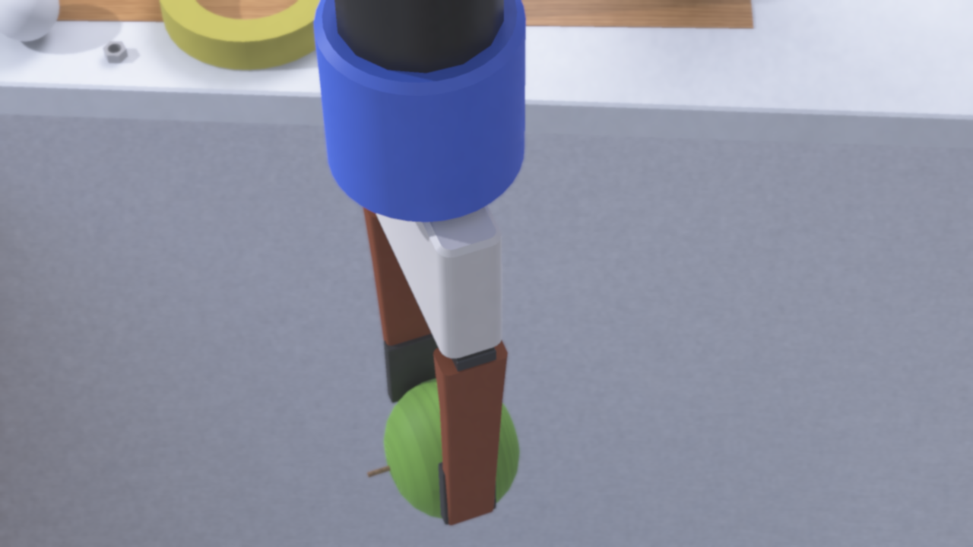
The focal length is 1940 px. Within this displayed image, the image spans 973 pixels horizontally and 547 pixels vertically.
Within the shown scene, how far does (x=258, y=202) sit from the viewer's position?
2.374m

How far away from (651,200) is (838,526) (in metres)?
0.500

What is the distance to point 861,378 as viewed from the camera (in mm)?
2192

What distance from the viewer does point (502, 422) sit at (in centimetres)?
83.9

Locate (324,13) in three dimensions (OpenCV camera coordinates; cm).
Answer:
(-5.5, -8.8, 65.6)

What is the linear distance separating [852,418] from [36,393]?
0.918 metres

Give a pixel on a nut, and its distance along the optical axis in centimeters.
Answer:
[115, 48], 119.4 centimeters

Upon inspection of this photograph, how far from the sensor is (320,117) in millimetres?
1185

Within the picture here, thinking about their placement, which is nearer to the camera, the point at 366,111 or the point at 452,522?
the point at 366,111

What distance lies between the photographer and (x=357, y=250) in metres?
2.323

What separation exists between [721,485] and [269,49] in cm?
107.3

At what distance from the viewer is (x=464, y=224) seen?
0.686 meters

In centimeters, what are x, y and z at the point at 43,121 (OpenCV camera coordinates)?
(-56.4, -19.3, 246.6)

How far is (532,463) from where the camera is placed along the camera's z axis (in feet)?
6.969

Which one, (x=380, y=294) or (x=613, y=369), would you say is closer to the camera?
(x=380, y=294)

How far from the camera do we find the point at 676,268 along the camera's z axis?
2.299 m

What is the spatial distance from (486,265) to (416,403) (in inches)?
6.43

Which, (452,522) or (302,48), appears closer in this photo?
(452,522)
